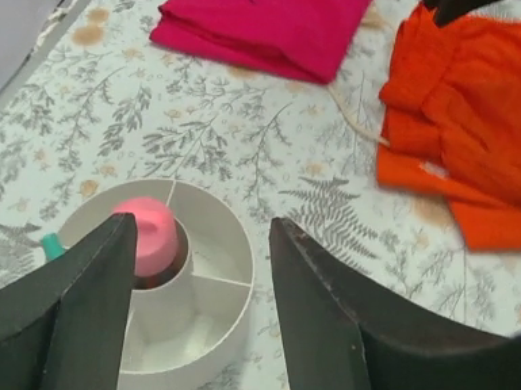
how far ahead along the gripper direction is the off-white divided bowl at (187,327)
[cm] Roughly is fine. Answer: About 8 cm.
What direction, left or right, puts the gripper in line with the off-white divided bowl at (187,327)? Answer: Left.
